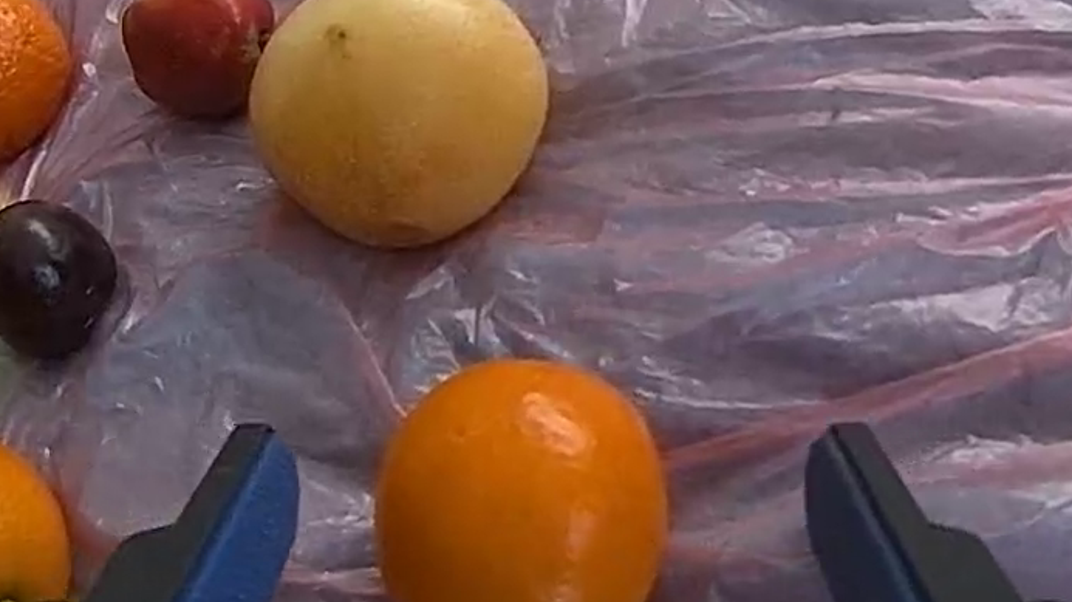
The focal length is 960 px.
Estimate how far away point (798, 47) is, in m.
0.17
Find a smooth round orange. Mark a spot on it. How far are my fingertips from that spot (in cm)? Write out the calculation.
Where the fingertips would meet: at (557, 452), depth ≈ 12.9 cm
Smooth round orange: at (522, 480), depth ≈ 10.9 cm
Ahead = object depth - fingertip depth = 10.9 - 12.9 = -2.0 cm
Right of the fingertips ≈ -0.4 cm
Down from the fingertips ≈ -0.2 cm
Distance = √(ahead² + right² + down²) = √((-2.0)² + (-0.4)² + (-0.2)²) = 2.0 cm
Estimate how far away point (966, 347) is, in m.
0.13
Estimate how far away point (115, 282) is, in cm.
16.6
